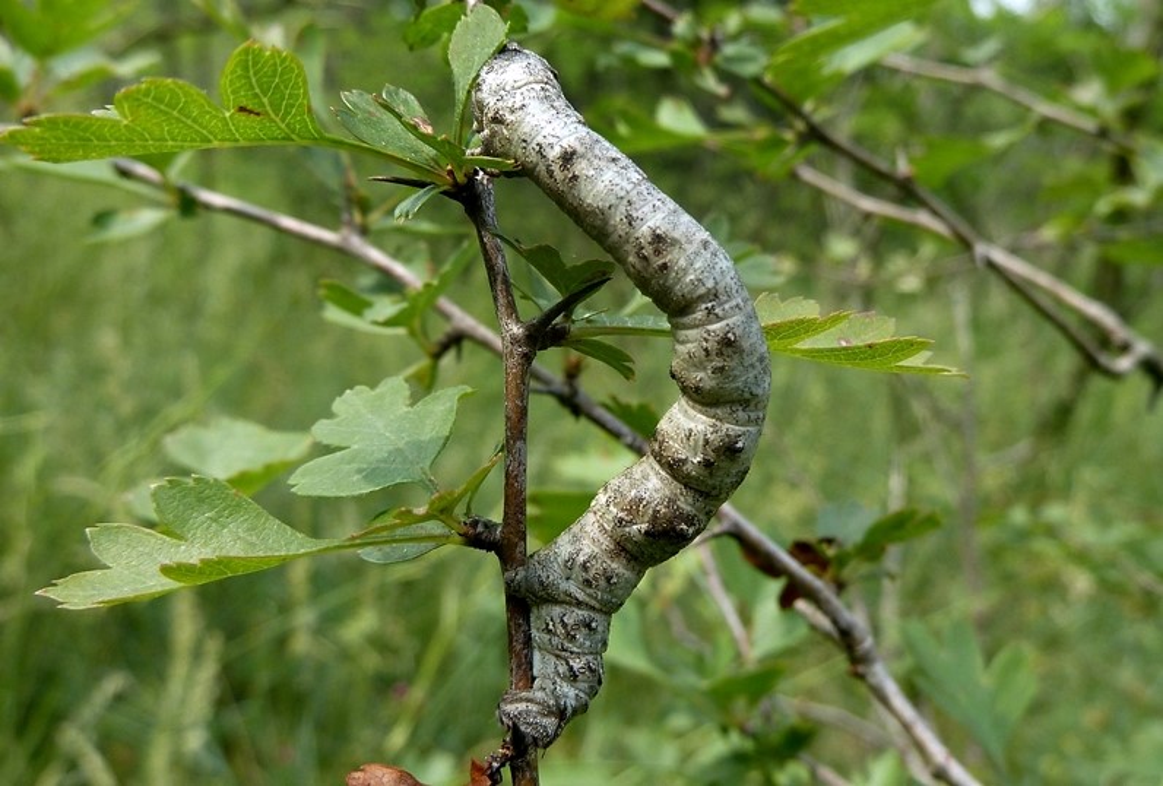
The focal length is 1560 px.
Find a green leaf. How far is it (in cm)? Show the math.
Pixel: (184, 545)
Edges: (41, 592), (348, 545)
Span in the image = sqrt((348 - 41)^2 + (592 - 545)^2) = 311 px
True span: about 1.8 cm
Depth = focal length * true span / span in the image = 1560 * 1.8 / 311 = 9.0 cm
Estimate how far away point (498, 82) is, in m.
0.09
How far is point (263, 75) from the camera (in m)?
0.09
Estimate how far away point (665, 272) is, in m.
0.09
